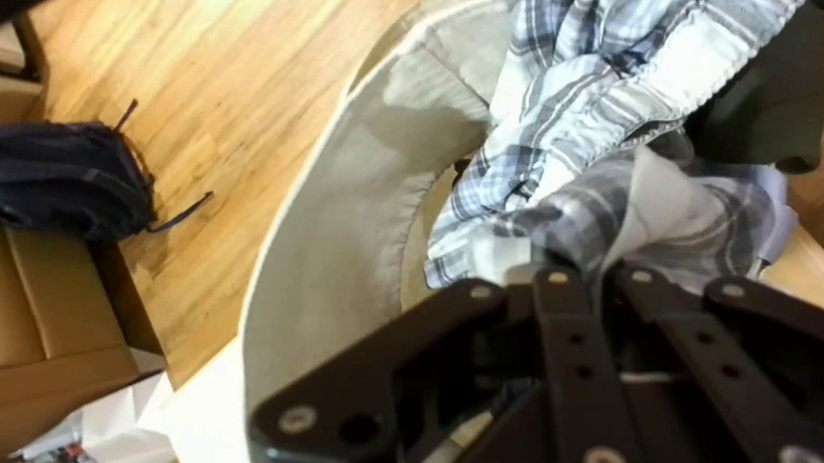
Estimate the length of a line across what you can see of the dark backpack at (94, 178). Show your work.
Real span ~ 35.7 cm
Edges: (85, 123), (105, 239)
Apparent span = sqrt((105 - 85)**2 + (239 - 123)**2) = 118 px
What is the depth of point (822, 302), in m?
0.619
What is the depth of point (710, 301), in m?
0.121
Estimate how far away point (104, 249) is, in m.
1.732
